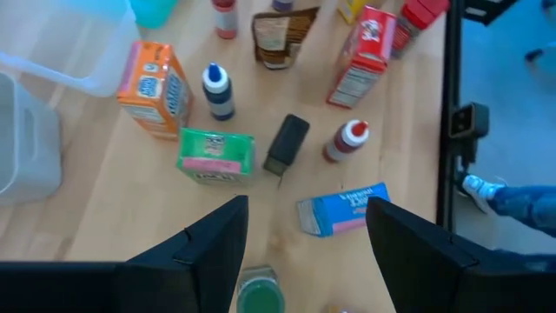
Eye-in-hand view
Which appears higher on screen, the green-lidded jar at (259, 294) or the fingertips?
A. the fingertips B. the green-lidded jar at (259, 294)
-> A
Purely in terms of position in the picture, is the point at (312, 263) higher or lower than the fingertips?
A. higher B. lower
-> B
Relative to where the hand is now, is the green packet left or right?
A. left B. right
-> A
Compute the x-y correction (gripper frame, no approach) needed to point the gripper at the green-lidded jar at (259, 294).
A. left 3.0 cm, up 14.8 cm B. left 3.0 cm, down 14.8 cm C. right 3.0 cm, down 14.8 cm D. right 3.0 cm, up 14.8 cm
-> B
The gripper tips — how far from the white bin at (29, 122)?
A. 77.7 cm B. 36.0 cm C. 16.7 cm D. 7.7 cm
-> B
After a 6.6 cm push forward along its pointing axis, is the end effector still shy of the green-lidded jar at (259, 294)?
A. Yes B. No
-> A
